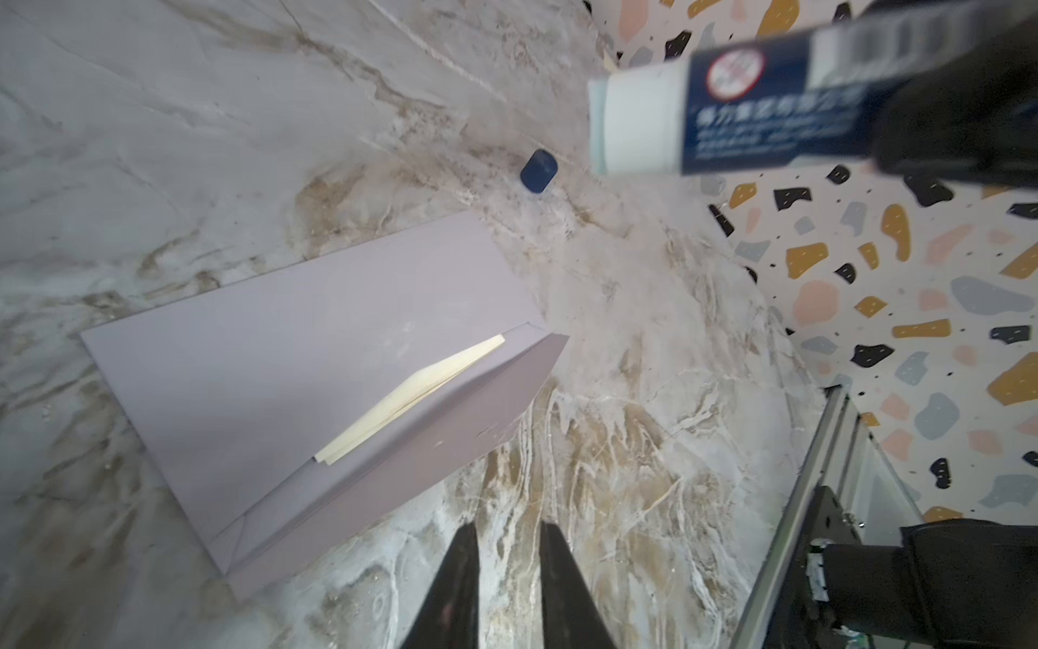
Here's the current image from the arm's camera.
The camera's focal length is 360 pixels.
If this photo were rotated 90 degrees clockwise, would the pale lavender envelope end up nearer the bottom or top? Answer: top
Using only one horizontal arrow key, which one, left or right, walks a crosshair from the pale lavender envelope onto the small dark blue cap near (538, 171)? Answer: right
